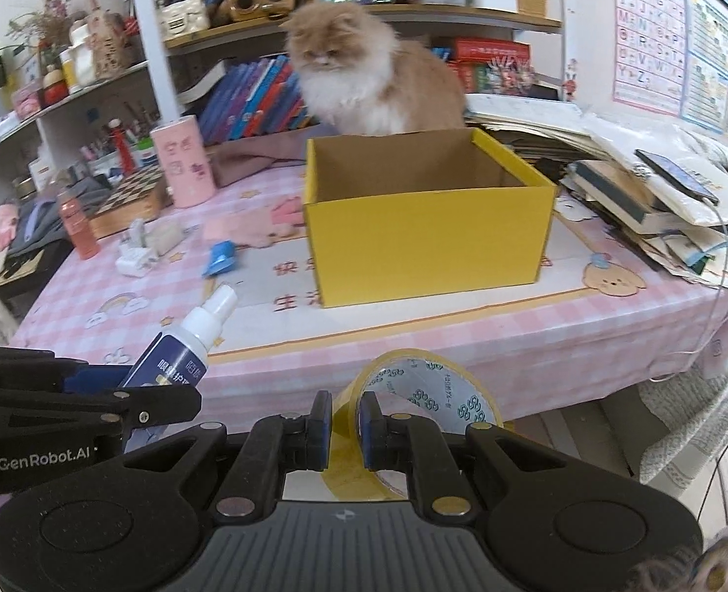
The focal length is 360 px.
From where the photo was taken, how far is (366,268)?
34.2 centimetres

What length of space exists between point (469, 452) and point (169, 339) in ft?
0.487

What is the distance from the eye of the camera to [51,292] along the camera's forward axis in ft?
1.479

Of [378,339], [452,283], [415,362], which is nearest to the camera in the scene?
[415,362]

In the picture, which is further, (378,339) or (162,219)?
(162,219)

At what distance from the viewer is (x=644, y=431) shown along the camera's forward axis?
686 millimetres

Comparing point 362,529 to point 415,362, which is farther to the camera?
point 415,362

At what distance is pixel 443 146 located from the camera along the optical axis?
0.478 m

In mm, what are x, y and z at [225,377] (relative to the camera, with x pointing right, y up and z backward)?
(-126, -73, -312)

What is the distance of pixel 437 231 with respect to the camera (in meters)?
0.324

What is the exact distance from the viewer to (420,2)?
584 mm

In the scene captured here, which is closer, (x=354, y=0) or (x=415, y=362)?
(x=415, y=362)

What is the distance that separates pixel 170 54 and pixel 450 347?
0.802m

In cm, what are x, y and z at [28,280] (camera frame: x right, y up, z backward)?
(-66.5, 4.0, -50.4)

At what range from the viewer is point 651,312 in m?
0.342

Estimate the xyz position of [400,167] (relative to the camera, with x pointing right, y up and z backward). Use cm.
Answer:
(5.3, 18.0, -49.3)

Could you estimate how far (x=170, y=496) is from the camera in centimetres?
5.1

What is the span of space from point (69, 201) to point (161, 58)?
36.3 centimetres

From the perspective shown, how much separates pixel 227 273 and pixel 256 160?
359 mm

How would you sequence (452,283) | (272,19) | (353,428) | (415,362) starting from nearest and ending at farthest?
1. (353,428)
2. (415,362)
3. (452,283)
4. (272,19)

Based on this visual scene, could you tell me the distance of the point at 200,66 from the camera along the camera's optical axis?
79.7 cm

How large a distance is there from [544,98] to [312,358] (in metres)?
0.821

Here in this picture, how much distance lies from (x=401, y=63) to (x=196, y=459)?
64.1 cm
